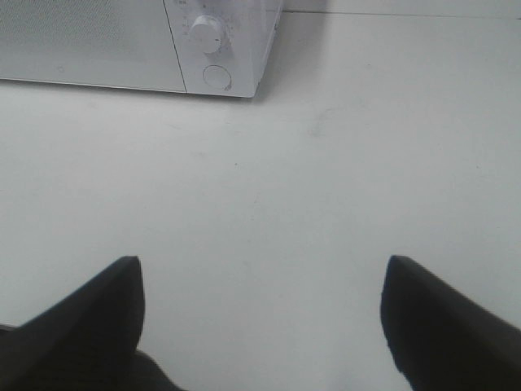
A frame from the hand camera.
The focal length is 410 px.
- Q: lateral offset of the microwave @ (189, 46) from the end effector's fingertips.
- Probably 7.5 cm to the left.
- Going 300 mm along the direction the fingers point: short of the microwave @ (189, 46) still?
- Yes.
